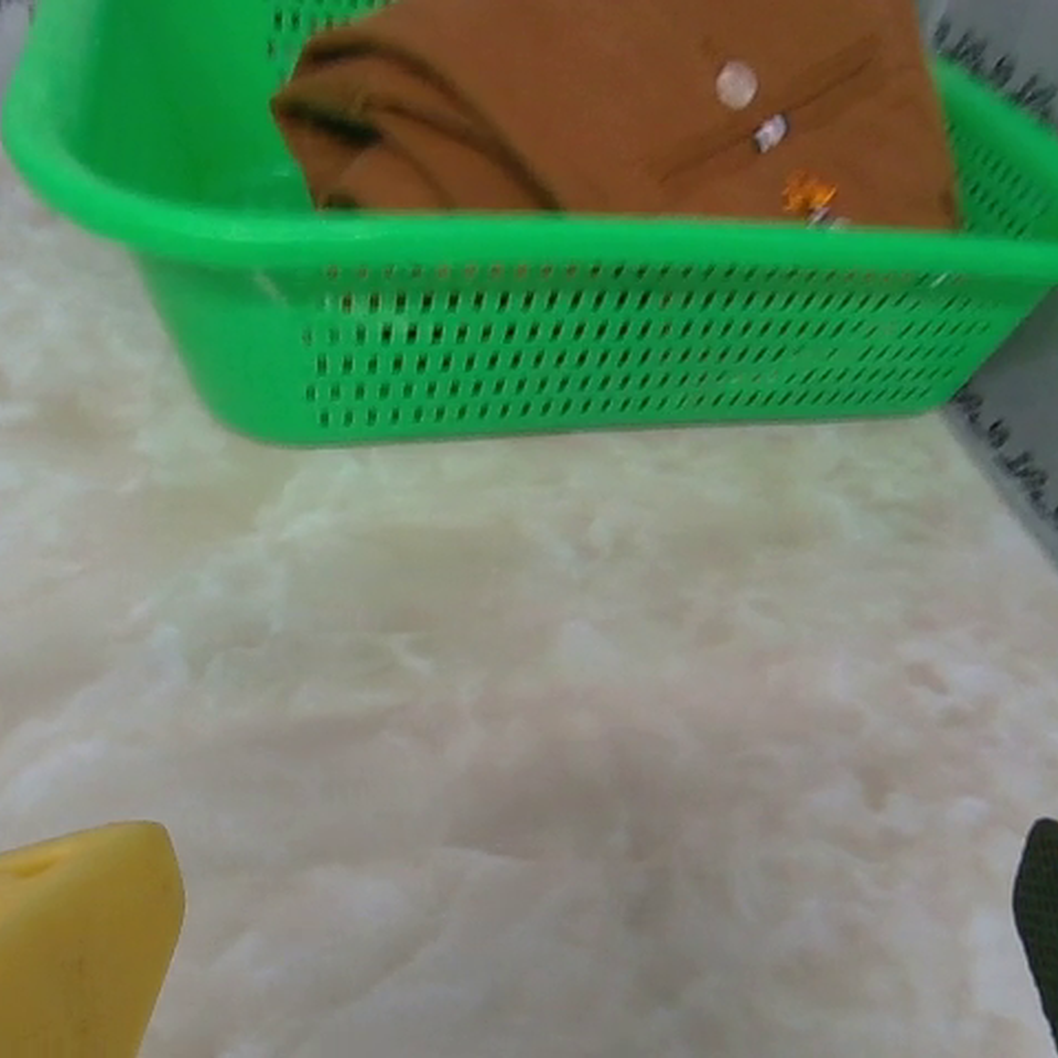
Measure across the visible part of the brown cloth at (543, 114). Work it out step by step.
Real span ~ 26.2 cm
Edge pixels: (274, 114), (942, 114)
Span in the image = 942 - 274 = 668 px
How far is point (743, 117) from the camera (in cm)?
30.6
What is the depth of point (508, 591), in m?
0.266
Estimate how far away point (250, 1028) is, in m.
0.173
